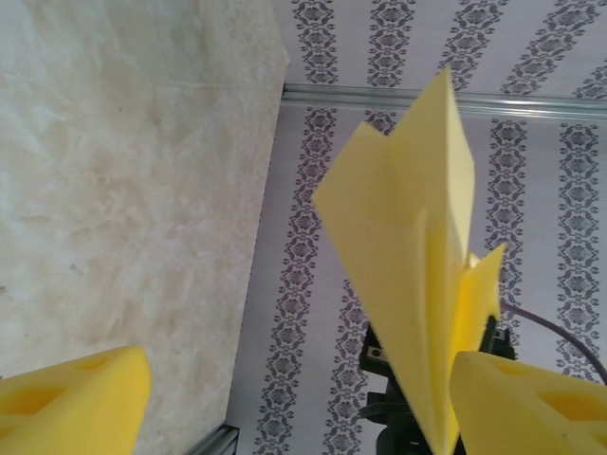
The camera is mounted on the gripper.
Q: how far is the surface at (393,58) from the surface at (534,153) in real life
In centimetres, please. Number only.
A: 36
Q: the surface at (91,353) or the surface at (393,58) nearer to camera
A: surface at (91,353)
Q: Estimate the distance that separates the surface at (253,183) and the surface at (217,433). In centimetres, please. Number only.
A: 44
Q: How far away from the viewer does the surface at (353,208) sit in centimetres? Number only.
A: 19
Q: Which object lies further away from the lens, the surface at (534,153) or the surface at (217,433)?
A: surface at (534,153)
Q: how far away is the surface at (253,183) from the camera in this shot
In centimetres, please. Number only.
A: 65
Q: What is the Euclidean distance between the surface at (335,439) and the surface at (91,353) in centimetres? Number only.
A: 57
Q: What distance is the surface at (335,439) from the camera at in centimetres? Number only.
A: 71
